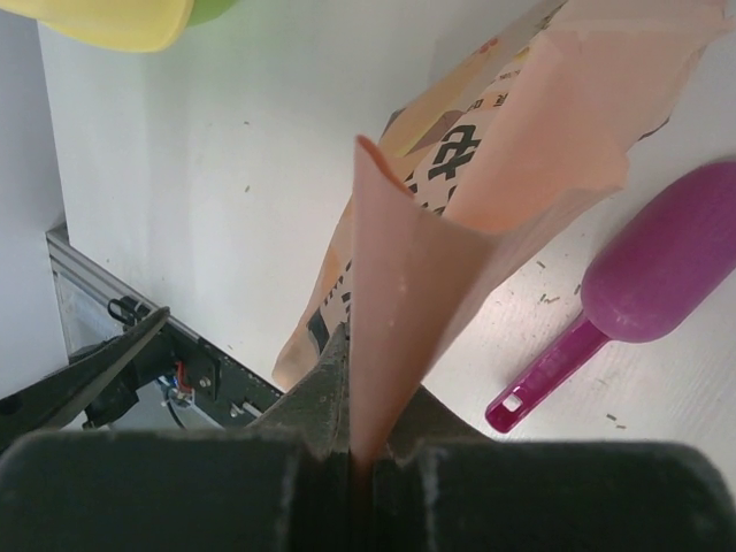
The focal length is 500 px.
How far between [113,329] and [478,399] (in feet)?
1.947

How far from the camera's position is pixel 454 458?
3.3cm

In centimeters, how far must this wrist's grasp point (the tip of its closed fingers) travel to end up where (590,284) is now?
20.9

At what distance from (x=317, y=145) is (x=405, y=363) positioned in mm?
365

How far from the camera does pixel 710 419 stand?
31.1 cm

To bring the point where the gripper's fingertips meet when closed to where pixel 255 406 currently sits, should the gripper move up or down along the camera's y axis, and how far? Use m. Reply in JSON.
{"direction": "down", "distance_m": 0.141}

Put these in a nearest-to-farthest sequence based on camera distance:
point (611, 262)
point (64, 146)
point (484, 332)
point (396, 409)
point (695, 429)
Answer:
point (396, 409)
point (611, 262)
point (695, 429)
point (484, 332)
point (64, 146)

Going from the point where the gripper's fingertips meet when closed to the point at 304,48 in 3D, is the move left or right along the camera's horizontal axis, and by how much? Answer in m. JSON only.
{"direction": "left", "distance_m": 0.049}

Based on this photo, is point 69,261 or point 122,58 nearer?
point 122,58

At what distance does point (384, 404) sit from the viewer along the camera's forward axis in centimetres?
8.5

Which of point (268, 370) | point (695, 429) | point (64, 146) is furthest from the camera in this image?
point (64, 146)

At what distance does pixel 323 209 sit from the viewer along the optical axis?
1.435ft

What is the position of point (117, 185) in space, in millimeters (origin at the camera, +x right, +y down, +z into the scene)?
(-315, -114, 620)

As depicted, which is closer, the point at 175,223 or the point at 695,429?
the point at 695,429

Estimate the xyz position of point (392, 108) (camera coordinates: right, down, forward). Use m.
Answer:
(0.018, -0.123, 0.366)

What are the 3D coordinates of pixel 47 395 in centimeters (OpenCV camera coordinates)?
(-13.4, 5.0, 20.4)

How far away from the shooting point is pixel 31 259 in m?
0.780

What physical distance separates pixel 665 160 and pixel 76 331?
0.888 meters

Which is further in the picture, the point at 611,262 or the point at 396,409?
the point at 611,262

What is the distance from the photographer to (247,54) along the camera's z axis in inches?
16.82

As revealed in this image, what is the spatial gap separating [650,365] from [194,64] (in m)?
0.458

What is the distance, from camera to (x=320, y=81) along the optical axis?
0.394 meters

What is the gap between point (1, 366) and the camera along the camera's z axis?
0.812 m

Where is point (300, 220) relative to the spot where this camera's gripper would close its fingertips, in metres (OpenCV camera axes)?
(-0.060, -0.068, 0.307)

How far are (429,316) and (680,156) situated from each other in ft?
0.879

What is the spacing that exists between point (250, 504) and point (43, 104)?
2.755 feet

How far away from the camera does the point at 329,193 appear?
0.427 meters
